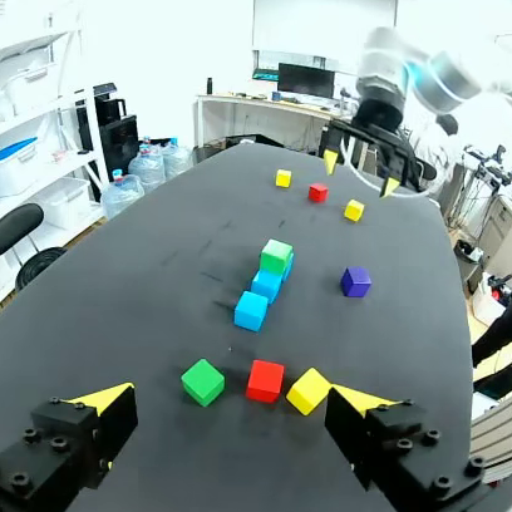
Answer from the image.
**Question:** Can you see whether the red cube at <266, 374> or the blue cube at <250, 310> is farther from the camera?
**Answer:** the blue cube

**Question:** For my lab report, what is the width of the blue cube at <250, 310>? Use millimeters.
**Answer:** around 33 mm

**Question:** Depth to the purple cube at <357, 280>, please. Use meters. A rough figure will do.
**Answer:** around 0.33 m

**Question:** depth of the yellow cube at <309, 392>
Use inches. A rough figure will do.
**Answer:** around 9 in

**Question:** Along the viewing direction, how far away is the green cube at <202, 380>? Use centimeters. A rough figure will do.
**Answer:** around 23 cm

